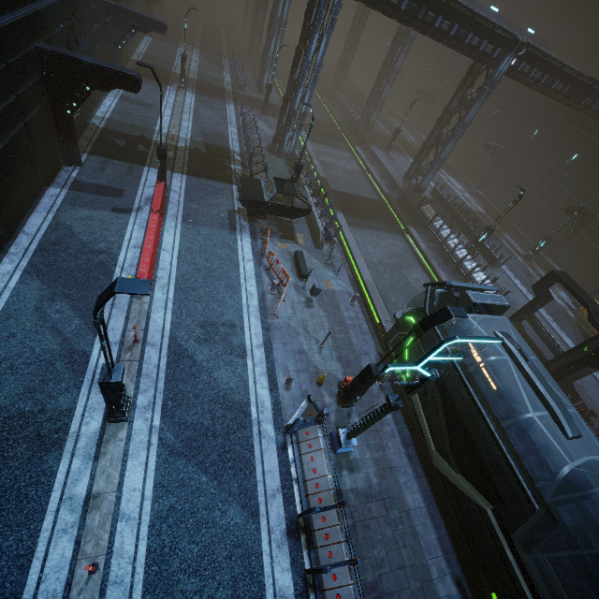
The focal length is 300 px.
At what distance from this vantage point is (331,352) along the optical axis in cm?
1291

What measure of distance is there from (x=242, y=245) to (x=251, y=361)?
267 inches

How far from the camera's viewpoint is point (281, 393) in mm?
10914

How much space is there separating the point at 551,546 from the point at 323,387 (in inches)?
311

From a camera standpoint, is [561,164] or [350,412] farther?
[561,164]

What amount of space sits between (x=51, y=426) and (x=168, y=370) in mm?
3220

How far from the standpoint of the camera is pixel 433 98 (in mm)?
44656

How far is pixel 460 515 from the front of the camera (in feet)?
32.7

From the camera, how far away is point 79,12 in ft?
51.7

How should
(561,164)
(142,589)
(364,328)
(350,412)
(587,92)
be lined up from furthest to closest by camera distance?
(561,164), (587,92), (364,328), (350,412), (142,589)

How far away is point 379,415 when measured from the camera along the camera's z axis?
27.6 feet

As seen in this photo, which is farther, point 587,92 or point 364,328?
point 587,92

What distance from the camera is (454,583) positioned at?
8.80 m

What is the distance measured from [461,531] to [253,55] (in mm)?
57220

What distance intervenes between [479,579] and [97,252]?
1842 centimetres

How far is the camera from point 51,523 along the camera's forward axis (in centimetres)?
695

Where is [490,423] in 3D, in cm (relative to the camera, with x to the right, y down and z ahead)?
(560, 363, 876)

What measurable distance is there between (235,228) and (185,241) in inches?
116

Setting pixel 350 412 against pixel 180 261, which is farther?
pixel 180 261

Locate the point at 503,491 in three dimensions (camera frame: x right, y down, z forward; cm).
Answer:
(563, 532, 829)

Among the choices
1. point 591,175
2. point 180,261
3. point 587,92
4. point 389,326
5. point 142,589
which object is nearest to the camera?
point 142,589

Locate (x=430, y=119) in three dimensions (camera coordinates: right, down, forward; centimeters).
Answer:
(2018, -2765, 4597)

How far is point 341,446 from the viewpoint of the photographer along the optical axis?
9.95 metres
